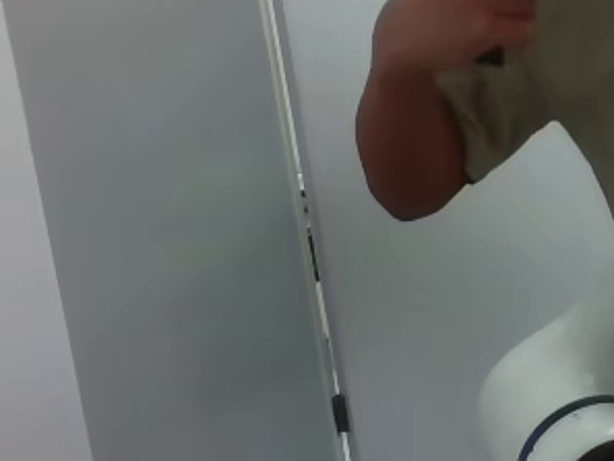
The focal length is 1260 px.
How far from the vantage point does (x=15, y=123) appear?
776mm

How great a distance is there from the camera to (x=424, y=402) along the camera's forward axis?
4.381 feet

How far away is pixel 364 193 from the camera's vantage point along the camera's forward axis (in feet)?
4.293

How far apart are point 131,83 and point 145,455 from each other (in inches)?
15.59

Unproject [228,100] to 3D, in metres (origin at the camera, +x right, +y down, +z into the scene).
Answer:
(-0.080, -0.134, 1.303)

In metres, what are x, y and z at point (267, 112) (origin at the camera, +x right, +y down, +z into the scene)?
(-0.040, -0.121, 1.295)

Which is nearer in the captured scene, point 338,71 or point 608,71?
point 608,71

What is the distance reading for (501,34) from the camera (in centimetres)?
69.0

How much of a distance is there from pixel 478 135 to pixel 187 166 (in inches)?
21.01

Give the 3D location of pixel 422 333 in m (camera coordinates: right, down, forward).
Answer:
(0.123, 0.110, 1.330)

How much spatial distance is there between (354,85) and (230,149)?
5.67 inches

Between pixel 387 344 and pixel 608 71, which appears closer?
pixel 608 71

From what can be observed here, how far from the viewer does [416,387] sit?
4.374 ft

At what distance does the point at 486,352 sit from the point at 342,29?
37.6 centimetres

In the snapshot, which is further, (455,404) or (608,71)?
(455,404)

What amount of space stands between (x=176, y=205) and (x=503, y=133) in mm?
548

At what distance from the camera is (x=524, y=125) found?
0.854 m

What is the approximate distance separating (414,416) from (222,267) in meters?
0.258

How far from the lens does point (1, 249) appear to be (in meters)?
0.772

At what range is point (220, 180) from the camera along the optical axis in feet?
4.312

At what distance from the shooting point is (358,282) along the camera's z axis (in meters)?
1.316
